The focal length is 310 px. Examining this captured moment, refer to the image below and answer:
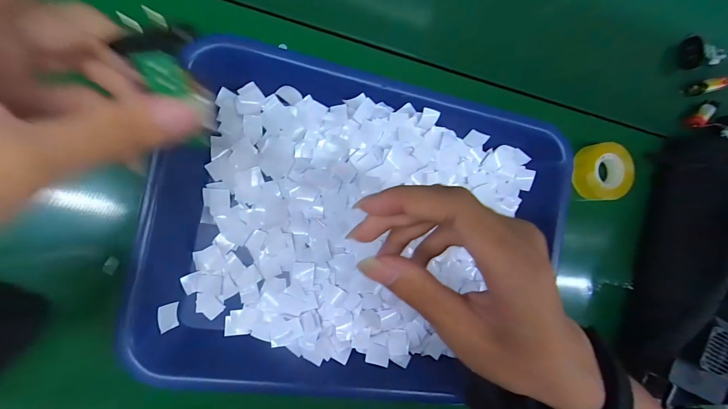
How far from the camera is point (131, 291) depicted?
0.684 ft

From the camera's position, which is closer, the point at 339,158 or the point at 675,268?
the point at 339,158

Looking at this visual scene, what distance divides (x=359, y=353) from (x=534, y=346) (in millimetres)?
153

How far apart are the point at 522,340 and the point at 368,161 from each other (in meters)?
0.164

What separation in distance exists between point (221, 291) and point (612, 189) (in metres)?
0.376

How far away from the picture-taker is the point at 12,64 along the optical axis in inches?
4.79

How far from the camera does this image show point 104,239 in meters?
0.244

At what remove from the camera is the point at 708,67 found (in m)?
0.336

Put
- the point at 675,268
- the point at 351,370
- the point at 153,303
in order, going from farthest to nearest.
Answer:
the point at 675,268 → the point at 351,370 → the point at 153,303

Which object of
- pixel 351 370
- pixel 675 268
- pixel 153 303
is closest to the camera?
pixel 153 303

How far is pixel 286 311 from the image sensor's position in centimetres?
25.2

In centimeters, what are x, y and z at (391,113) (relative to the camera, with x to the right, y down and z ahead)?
(2.3, -7.6, 25.5)

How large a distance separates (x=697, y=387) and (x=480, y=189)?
0.281 metres

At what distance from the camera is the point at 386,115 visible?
0.257m

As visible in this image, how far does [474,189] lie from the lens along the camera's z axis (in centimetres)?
27.9

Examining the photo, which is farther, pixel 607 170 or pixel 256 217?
pixel 607 170

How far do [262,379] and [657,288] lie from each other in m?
0.382

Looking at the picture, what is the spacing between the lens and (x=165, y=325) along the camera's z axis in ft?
0.747

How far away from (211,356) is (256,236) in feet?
0.320

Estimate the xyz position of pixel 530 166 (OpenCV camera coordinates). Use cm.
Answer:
(15.9, -3.6, 29.3)

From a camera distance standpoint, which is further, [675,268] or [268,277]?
[675,268]

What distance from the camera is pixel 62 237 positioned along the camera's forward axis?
225mm

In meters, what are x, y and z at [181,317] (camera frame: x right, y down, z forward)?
(-0.142, 0.088, 0.238)
